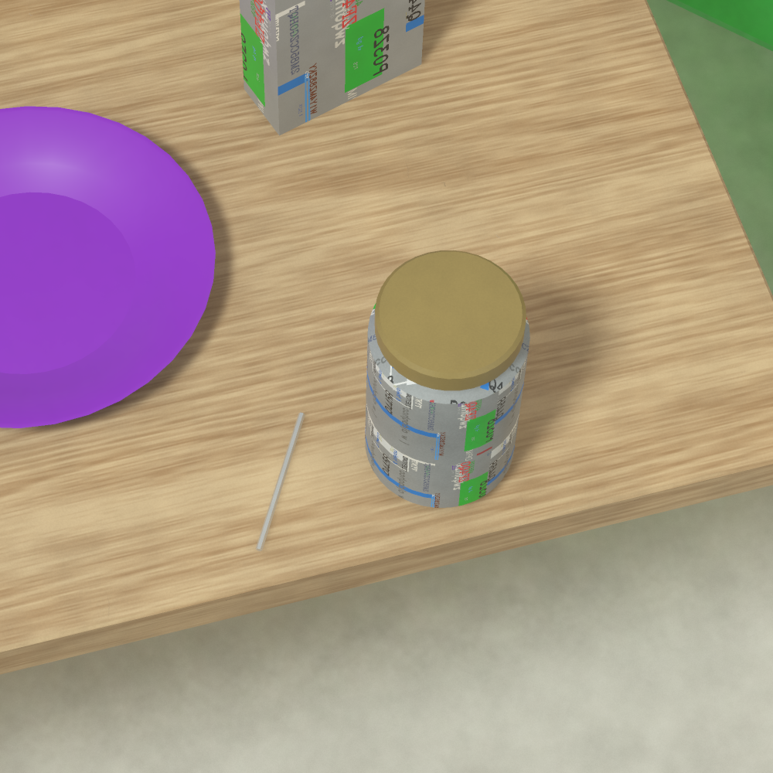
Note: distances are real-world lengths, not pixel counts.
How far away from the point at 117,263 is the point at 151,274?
2.2 cm

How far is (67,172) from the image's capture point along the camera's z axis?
1.266m

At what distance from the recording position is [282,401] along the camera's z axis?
1.207m

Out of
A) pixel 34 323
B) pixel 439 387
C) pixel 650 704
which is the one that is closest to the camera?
pixel 439 387

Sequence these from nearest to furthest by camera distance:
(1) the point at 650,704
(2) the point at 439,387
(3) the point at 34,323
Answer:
(2) the point at 439,387
(3) the point at 34,323
(1) the point at 650,704

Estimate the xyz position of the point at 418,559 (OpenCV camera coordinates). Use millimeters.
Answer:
(16, 88, 1177)

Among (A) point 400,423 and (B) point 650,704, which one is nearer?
(A) point 400,423

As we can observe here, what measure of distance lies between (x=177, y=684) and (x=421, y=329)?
829mm

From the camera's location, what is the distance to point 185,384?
1.211 meters

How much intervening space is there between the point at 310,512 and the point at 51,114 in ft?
0.900

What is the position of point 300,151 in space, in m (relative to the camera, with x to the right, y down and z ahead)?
(-0.048, -0.131, 1.287)

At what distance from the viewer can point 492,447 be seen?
1.132 metres

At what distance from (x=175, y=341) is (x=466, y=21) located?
28.0 cm

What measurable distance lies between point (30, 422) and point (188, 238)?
0.138m

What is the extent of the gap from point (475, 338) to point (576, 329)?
0.559ft

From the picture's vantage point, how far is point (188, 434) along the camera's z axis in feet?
3.923

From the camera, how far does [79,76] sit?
1.310m

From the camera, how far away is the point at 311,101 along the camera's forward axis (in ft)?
4.209

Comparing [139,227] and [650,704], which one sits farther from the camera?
[650,704]

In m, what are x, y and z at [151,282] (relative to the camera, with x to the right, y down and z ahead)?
(-0.126, -0.056, 1.233)

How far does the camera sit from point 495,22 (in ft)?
4.381

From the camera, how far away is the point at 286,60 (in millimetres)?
1238
